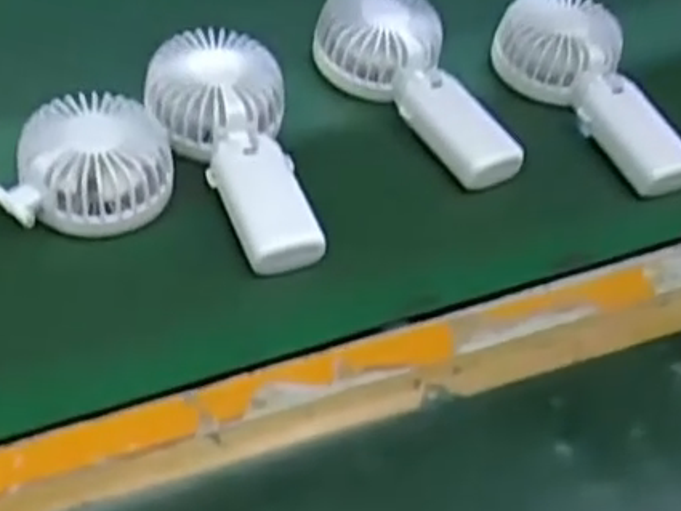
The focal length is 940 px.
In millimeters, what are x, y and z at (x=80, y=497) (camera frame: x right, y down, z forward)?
(-118, 110, 422)

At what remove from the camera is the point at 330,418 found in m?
0.470

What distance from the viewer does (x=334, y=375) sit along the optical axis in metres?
0.493

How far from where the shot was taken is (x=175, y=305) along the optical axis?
57.1 centimetres

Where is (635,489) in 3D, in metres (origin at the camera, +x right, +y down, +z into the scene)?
(0.148, 0.118, 0.477)

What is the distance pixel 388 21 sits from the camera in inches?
26.02

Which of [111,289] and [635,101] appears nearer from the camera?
[111,289]

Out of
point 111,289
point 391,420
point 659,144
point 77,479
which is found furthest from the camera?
point 659,144

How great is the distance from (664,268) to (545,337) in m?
0.110

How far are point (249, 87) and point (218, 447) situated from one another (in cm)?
25.1

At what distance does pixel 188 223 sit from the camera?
1.878 feet

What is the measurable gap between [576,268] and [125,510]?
312 mm

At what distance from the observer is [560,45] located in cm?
68.0

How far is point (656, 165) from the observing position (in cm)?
62.7

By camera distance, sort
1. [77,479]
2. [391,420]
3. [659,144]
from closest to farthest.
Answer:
[77,479]
[391,420]
[659,144]

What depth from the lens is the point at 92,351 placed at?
56.6cm

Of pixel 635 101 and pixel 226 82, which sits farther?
pixel 635 101

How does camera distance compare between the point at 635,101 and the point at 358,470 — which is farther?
the point at 635,101

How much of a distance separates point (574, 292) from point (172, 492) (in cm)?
26.4

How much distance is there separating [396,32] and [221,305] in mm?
231

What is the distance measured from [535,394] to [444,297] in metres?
0.099

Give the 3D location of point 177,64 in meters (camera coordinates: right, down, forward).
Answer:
(-0.104, -0.121, 0.600)

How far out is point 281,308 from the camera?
570 millimetres
